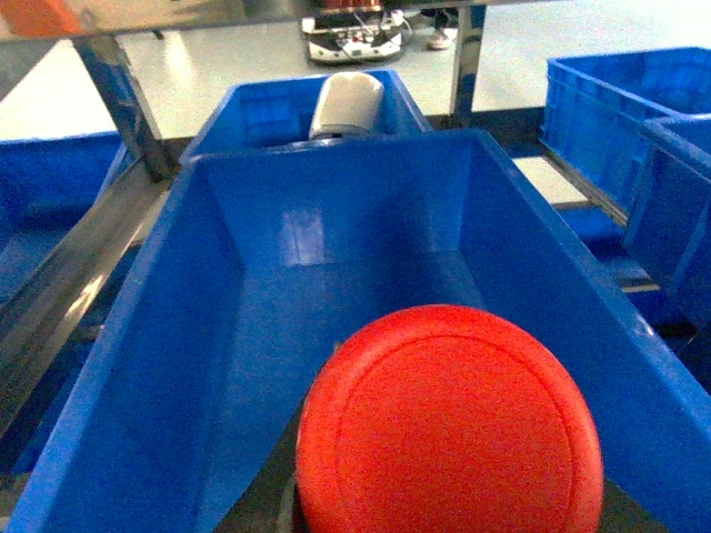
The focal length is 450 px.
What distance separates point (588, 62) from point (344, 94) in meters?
0.524

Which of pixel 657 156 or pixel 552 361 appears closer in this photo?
pixel 552 361

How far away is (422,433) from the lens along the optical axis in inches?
2.42

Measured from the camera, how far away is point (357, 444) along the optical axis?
0.061 m

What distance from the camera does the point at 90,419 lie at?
0.255m

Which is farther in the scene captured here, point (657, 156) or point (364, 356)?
point (657, 156)

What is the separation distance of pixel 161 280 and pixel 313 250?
0.264 m

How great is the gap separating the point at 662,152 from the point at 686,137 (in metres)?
0.057

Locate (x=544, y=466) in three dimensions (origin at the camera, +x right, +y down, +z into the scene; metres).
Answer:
(0.025, 0.026, 0.061)

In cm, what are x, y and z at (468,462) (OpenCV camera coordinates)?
(1.4, 2.6, 6.1)

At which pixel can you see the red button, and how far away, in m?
[450, 426], 0.062 m

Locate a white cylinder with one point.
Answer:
(347, 102)

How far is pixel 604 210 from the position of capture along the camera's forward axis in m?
0.778

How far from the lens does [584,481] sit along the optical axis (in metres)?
0.060

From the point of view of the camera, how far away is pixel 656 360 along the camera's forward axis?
0.850 ft

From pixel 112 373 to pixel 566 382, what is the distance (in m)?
0.292

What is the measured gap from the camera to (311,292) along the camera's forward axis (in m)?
0.590

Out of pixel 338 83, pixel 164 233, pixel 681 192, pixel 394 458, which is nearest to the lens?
pixel 394 458

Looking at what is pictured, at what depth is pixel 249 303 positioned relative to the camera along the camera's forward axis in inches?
22.86
